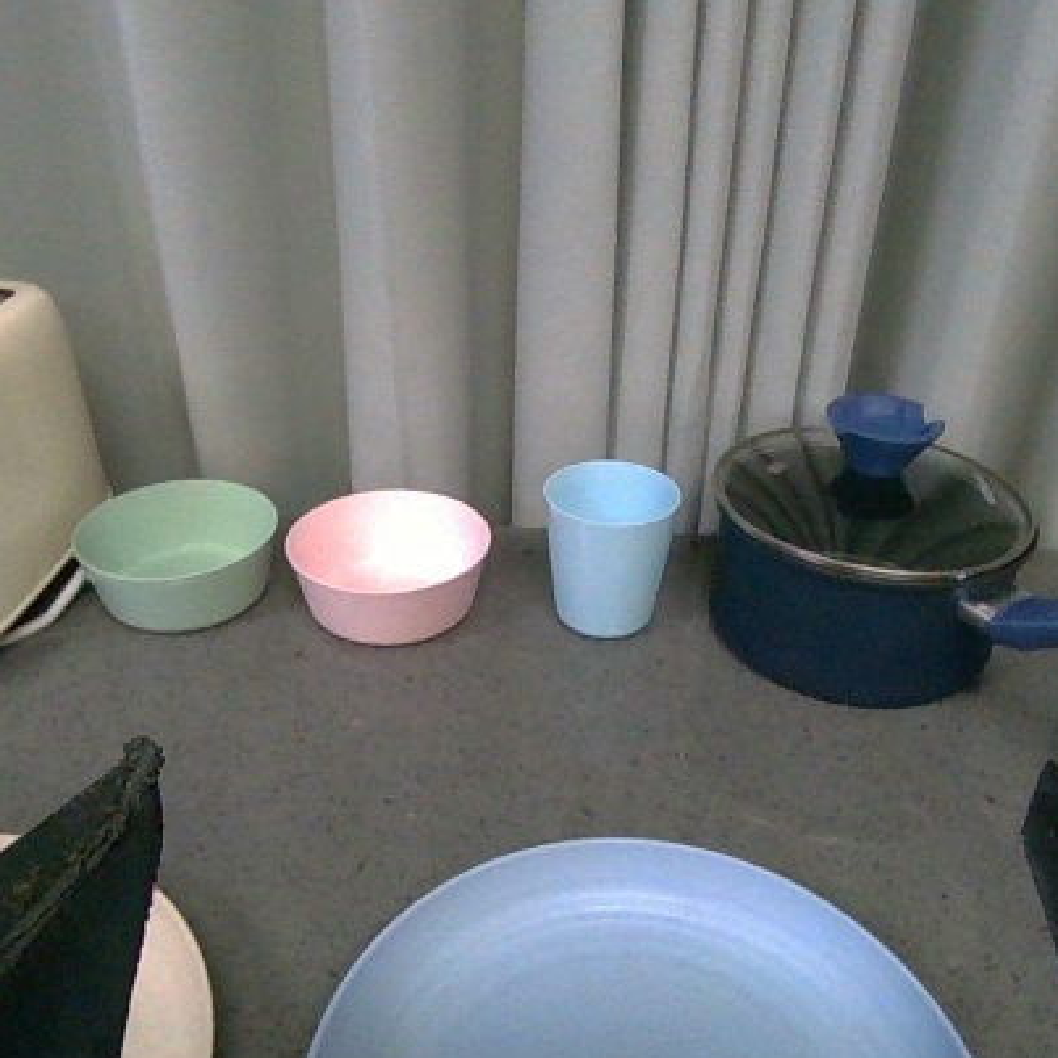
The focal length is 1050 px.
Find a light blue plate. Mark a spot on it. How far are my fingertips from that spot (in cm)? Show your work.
Where the fingertips would meet: pixel (584, 791), depth ≈ 10.0 cm
Light blue plate: pixel (647, 1019), depth ≈ 37.8 cm
Ahead = object depth − fingertip depth = 37.8 − 10.0 = 27.8 cm
Right of the fingertips ≈ 4.5 cm
Down from the fingertips ≈ 14.6 cm
Straight-line distance = √(ahead² + right² + down²) = √(27.8² + 4.5² + 14.6²) = 31.7 cm
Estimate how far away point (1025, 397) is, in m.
0.65
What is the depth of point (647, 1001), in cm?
38.4
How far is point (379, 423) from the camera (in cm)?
65.9
